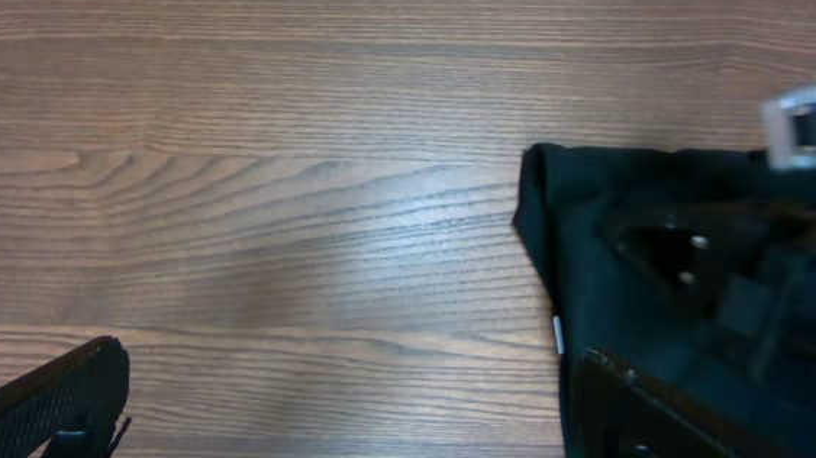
Q1. What advance is still needed to bring the fingertips level with the dark fabric at (x=581, y=183)? No need to be exact.
A1. 23 cm.

Q2. Give the lateral move that would center the gripper on the dark fabric at (x=581, y=183). No need to be exact.
A2. Right by 16 cm.

